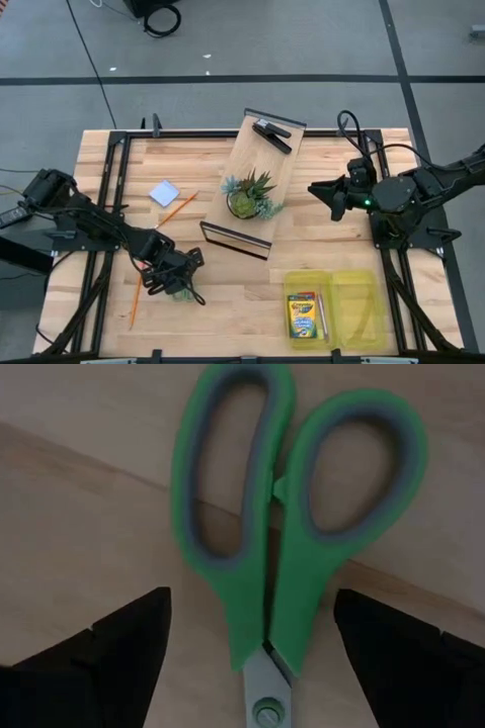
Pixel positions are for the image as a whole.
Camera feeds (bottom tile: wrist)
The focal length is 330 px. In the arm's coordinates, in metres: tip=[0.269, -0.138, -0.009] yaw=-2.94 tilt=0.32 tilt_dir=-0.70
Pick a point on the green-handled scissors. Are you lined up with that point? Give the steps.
Green-handled scissors: at (255, 537)
Going straight down, the gripper lands at: (263, 606)
Offset right in the image: about 0.000 m
Offset up in the image: about 0.024 m
Image right, in the arm's axes = (cos(yaw), sin(yaw)) = (cos(-2.94), sin(-2.94)) = (-0.980, -0.200)
Image up, in the arm's axes = (-sin(yaw), cos(yaw)) = (0.200, -0.980)
Move = offset right * image right + offset up * image up = 0.000 * (-0.980, -0.200) + 0.024 * (0.200, -0.980) = (0.005, -0.024) m
Target = tip + move = (0.269, -0.138) + (0.005, -0.024) = (0.274, -0.162) m
Distance to move = sqrt(0.005^2 + (-0.024)^2) = 0.025 m
Lined up (within 0.02 m)? 0.025 >= 0.02, so no
